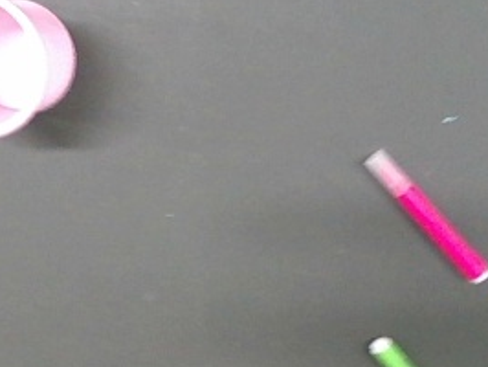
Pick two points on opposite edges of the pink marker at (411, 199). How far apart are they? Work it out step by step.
Real size ~ 13.1 cm
Edges: (371, 155), (483, 278)
Apparent size = sqrt((483 - 371)**2 + (278 - 155)**2) = 166 px
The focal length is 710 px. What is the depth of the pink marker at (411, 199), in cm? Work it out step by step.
Distance from the camera = focal length * real size / apparent size = 710 * 13.1 / 166 = 56.0 cm
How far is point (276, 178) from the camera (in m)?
0.543
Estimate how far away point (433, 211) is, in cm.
53.8
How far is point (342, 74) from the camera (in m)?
0.517
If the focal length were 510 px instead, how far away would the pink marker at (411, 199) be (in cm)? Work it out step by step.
Distance from the camera = focal length * real size / apparent size = 510 * 13.1 / 166 = 40.2 cm
